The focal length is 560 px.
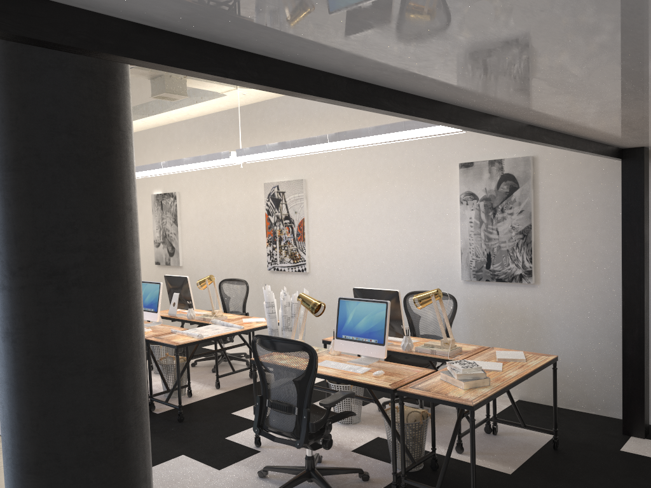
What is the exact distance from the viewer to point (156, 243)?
31.0 feet

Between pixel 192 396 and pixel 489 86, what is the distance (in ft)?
15.9

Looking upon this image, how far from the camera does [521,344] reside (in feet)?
17.8

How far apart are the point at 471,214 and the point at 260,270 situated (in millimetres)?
3280

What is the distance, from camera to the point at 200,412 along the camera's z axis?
544 centimetres

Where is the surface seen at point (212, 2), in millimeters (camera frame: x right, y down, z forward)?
(-237, -525, 1184)

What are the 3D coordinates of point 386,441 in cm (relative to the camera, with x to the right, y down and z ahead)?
(49, 153, 455)

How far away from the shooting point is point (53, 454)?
1952mm

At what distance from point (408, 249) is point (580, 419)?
2363 mm

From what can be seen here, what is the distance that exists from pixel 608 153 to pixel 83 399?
3.81 meters

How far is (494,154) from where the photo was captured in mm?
5461

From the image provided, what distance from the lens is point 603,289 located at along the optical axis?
4896mm

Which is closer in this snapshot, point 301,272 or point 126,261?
point 126,261

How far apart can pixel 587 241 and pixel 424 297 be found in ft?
5.33

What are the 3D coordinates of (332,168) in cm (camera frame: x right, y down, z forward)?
(8, -103, 684)

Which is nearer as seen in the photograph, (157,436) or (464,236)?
(157,436)

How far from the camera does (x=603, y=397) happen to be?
4957 millimetres

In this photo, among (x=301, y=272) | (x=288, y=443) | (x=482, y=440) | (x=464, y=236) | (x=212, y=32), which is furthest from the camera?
(x=301, y=272)

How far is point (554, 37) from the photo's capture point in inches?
59.4

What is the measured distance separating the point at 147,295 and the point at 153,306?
0.19 meters

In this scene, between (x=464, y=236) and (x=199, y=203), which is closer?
(x=464, y=236)

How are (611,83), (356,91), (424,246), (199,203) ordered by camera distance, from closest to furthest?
(356,91)
(611,83)
(424,246)
(199,203)

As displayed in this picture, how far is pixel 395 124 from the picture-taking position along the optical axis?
4.22 meters
